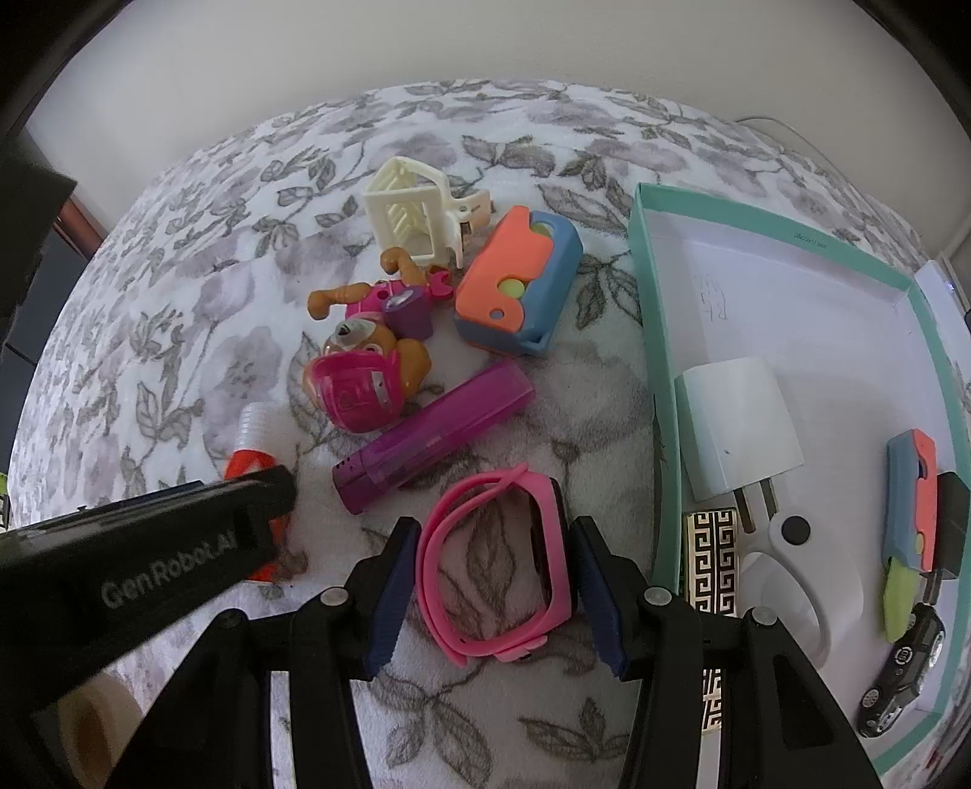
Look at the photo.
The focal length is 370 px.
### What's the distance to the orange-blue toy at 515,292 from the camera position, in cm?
13.8cm.

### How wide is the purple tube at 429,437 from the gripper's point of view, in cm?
1.9cm.

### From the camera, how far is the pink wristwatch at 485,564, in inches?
4.9in.

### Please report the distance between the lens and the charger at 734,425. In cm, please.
10.1cm.

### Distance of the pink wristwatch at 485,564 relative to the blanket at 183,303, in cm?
27.2cm.

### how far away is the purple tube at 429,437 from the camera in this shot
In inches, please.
5.2in.

